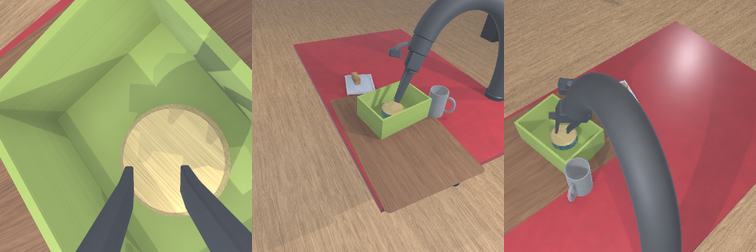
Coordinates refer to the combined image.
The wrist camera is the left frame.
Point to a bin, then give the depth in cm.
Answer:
(114, 82), 24.5 cm

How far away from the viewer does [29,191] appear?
16.9cm

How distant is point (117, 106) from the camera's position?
24.2 cm

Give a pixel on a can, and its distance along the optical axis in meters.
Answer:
(171, 149), 0.184 meters

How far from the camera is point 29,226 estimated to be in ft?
0.91

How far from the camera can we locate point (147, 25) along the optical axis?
22.3 cm

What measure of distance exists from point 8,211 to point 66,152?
11.6 cm

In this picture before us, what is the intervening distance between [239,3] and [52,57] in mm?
163

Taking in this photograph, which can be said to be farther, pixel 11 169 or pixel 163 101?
pixel 163 101

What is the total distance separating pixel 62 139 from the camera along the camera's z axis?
0.25 meters

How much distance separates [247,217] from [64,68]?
0.19 meters

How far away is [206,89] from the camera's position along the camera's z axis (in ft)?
0.69

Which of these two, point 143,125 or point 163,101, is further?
point 163,101

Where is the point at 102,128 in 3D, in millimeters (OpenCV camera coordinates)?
(-23, 2, 247)

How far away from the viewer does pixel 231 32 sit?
209 mm

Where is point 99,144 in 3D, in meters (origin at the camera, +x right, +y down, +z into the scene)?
(-0.026, 0.018, 0.247)

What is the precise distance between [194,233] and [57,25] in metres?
0.19

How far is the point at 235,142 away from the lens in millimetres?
199
